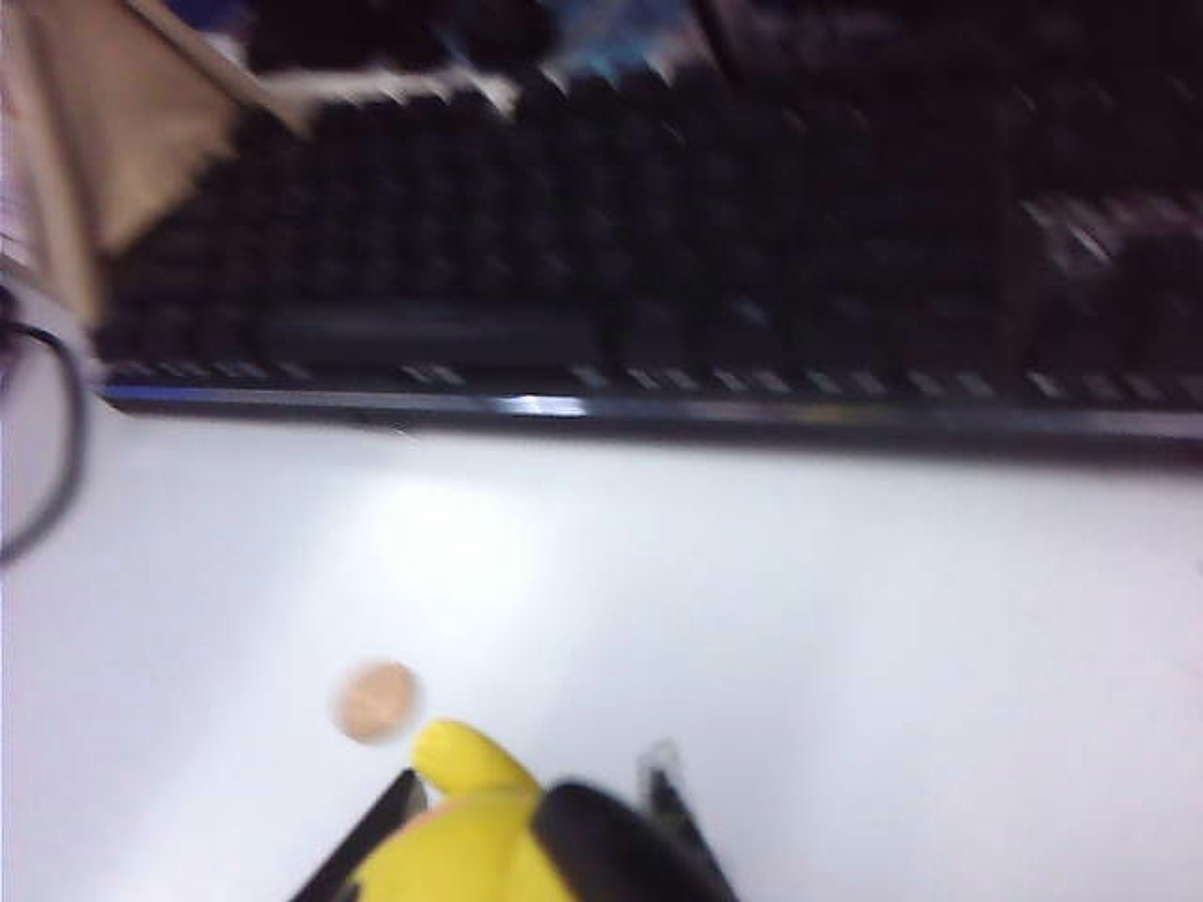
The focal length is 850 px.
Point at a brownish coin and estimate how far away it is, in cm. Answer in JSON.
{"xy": [378, 696], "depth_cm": 21.2}
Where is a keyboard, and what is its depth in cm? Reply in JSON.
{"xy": [925, 258], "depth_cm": 21.5}
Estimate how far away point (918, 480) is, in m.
0.219
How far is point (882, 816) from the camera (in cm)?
17.0
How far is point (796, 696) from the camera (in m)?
0.190
